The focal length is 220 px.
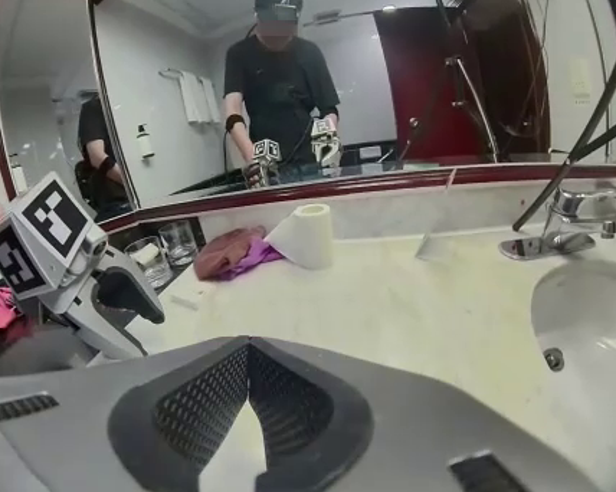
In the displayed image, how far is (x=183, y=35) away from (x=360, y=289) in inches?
78.34

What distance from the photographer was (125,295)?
20.4 cm

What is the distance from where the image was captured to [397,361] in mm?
220

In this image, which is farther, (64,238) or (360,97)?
(360,97)

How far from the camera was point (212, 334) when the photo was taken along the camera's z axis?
268 mm

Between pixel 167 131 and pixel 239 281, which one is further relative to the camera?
pixel 167 131

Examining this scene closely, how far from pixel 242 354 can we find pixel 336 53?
264.0 centimetres

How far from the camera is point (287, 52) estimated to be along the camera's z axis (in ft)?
2.588

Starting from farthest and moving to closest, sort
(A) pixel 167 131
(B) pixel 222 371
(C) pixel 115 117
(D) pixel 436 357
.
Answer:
(A) pixel 167 131, (C) pixel 115 117, (D) pixel 436 357, (B) pixel 222 371

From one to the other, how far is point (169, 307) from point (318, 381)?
35.5 cm

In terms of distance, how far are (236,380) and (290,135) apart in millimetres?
1055

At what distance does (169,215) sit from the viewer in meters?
0.495

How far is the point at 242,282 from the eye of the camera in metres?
0.379

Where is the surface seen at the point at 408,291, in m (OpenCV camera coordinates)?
(0.147, 0.066, 0.318)

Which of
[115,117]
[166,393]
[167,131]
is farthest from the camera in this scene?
[167,131]

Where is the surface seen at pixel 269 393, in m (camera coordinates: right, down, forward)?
(-0.013, 0.064, 0.085)

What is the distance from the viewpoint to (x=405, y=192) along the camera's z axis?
41.3 cm

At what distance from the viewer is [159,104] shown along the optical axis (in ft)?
2.869

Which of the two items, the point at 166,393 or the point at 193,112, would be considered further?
the point at 193,112

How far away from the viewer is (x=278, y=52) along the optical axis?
0.782m

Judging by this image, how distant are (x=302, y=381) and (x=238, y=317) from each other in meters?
0.255

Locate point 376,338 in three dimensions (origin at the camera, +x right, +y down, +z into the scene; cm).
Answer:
(8.2, 10.7, 25.1)

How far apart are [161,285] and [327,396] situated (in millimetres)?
444
